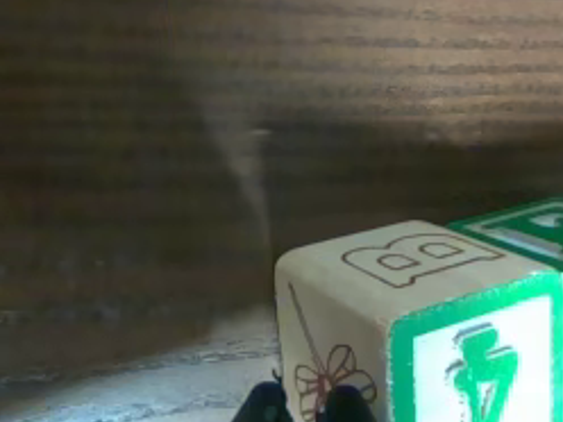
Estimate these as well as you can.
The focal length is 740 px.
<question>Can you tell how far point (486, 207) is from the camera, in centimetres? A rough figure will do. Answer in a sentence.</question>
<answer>From the lens, point (486, 207) is about 13 centimetres away.</answer>
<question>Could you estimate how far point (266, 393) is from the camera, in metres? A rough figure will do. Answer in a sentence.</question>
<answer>The distance between the lens and point (266, 393) is 0.09 metres.</answer>
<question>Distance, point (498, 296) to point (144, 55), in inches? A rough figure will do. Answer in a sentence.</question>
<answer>The real-world distance between point (498, 296) and point (144, 55) is approximately 2 inches.</answer>
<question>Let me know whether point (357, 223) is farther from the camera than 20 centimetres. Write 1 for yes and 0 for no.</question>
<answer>0</answer>
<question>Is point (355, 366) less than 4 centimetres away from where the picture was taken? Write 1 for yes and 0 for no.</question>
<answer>0</answer>
